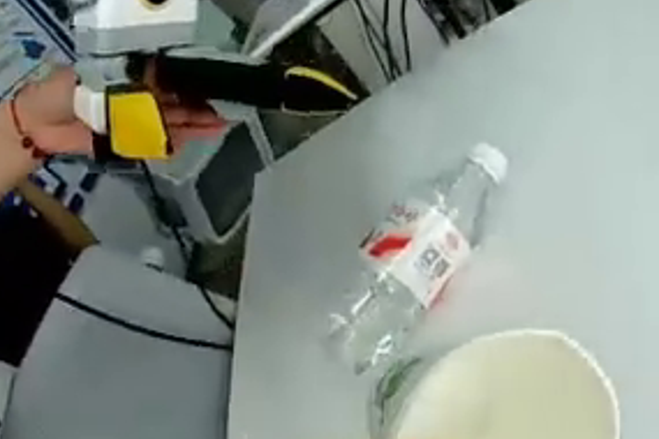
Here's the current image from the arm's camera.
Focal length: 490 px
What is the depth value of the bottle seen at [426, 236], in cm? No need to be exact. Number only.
30
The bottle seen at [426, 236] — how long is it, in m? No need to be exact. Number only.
0.17
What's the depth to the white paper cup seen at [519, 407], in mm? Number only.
116
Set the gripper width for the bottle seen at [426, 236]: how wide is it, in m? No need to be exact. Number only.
0.06
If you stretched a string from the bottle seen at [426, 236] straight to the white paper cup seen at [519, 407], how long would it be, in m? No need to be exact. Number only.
0.19
